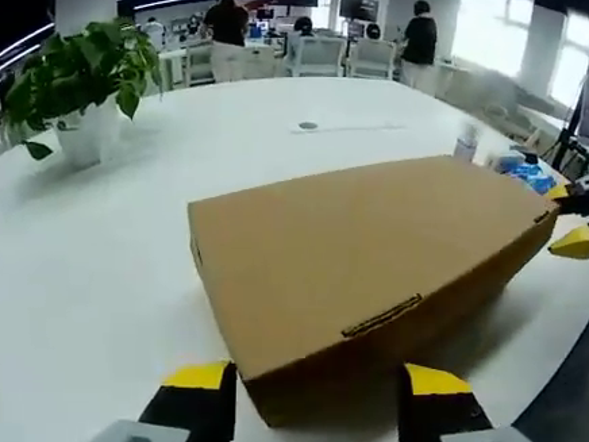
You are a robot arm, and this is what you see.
Checking the spot at x=407, y=326 against the spot at x=107, y=326, the one with less depth is the spot at x=407, y=326.
The depth at the spot at x=473, y=88 is 133 inches.
From where the picture was taken, the spot at x=381, y=256 is about 5 inches away.
Between the spot at x=197, y=58 and the spot at x=295, y=342, the one more in the foreground is the spot at x=295, y=342.
The direct distance between the spot at x=381, y=256 and the spot at x=197, y=58 works out to 124 inches.
The distance from the camera to the spot at x=405, y=41 comes out to 108 inches.
